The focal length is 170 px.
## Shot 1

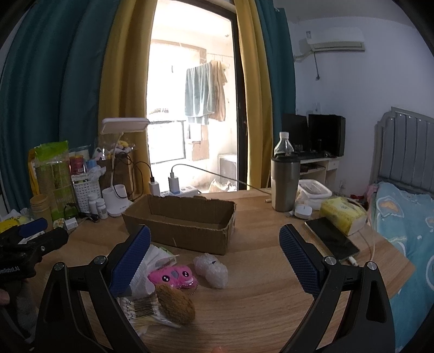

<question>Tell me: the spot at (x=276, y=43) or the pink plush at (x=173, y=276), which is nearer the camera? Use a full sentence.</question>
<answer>In this photo, of the spot at (x=276, y=43) and the pink plush at (x=173, y=276), the one closer to the camera is the pink plush at (x=173, y=276).</answer>
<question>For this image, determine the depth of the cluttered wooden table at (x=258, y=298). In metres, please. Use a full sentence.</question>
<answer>The distance between the camera and the cluttered wooden table at (x=258, y=298) comes out to 0.206 metres.</answer>
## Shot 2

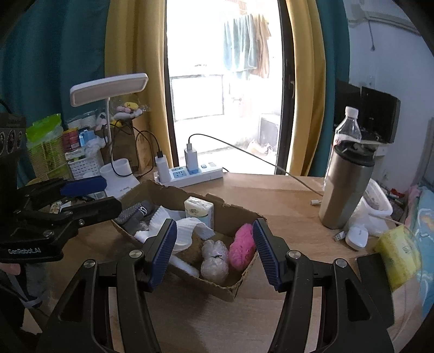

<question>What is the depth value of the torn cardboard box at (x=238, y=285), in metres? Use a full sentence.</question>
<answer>The depth of the torn cardboard box at (x=238, y=285) is 0.156 metres.</answer>
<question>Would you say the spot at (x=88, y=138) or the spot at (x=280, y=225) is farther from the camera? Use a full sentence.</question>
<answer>Comparing how far the spot at (x=88, y=138) and the spot at (x=280, y=225) are from the camera, the farther is the spot at (x=88, y=138).</answer>
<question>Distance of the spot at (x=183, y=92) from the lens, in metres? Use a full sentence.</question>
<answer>From the viewpoint of this photo, the spot at (x=183, y=92) is 1.832 metres away.</answer>
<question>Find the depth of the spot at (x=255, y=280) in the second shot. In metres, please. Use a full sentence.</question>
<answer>The spot at (x=255, y=280) in the second shot sits 0.213 metres from the camera.</answer>
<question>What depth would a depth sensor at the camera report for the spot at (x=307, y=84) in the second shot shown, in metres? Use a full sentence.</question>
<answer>The range from the camera to the spot at (x=307, y=84) in the second shot shown is 0.679 metres.</answer>
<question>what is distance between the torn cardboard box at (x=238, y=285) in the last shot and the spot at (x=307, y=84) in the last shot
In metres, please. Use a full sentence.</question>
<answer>The actual distance between the torn cardboard box at (x=238, y=285) in the last shot and the spot at (x=307, y=84) in the last shot is close to 0.921 metres.</answer>
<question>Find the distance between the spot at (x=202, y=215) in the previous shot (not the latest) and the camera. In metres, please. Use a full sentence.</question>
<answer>The distance between the lens and the spot at (x=202, y=215) in the previous shot (not the latest) is 0.435 metres.</answer>
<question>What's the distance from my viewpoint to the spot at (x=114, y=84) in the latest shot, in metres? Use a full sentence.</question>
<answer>The distance between the camera and the spot at (x=114, y=84) in the latest shot comes out to 0.224 metres.</answer>
